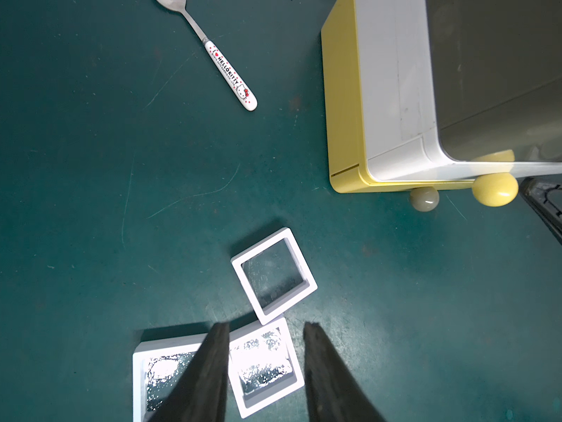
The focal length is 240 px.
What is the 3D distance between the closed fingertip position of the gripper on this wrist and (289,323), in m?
0.181

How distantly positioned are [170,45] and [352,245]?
29.0cm

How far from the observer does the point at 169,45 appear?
9.50 inches

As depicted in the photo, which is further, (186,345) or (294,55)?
(294,55)

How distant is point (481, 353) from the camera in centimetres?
32.8

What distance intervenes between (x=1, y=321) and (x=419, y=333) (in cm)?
43.4

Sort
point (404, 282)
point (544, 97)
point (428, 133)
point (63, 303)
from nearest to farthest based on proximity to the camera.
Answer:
point (544, 97), point (428, 133), point (63, 303), point (404, 282)

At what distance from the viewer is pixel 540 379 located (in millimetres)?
352

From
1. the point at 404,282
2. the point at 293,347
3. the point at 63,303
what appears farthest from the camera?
the point at 404,282

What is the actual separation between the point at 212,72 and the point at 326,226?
0.205 metres

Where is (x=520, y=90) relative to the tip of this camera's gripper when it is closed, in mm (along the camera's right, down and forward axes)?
(108, -97, 10)

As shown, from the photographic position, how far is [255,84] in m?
0.264

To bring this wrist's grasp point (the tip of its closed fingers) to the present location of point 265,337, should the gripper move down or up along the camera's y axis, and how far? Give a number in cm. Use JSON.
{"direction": "down", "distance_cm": 7.5}

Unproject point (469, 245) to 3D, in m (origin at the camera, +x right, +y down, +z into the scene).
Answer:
(0.251, 0.042, 0.331)

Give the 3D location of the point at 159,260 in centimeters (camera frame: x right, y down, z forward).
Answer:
(-12.2, 4.6, 23.0)

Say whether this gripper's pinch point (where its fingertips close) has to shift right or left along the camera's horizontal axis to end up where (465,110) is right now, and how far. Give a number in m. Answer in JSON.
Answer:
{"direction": "right", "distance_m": 0.102}

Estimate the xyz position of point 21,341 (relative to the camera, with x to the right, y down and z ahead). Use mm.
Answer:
(-230, 108, 198)

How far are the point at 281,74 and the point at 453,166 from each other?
0.200 metres

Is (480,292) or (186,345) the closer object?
(186,345)

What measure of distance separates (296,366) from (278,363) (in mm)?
21

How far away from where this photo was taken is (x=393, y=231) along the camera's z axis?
0.302 m

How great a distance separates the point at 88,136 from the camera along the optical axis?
0.218 m

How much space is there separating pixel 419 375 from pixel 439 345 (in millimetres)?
43

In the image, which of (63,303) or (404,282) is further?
(404,282)

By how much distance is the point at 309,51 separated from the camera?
283 millimetres

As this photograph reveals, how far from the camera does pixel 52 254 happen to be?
8.12 inches

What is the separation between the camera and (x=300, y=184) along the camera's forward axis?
273 millimetres
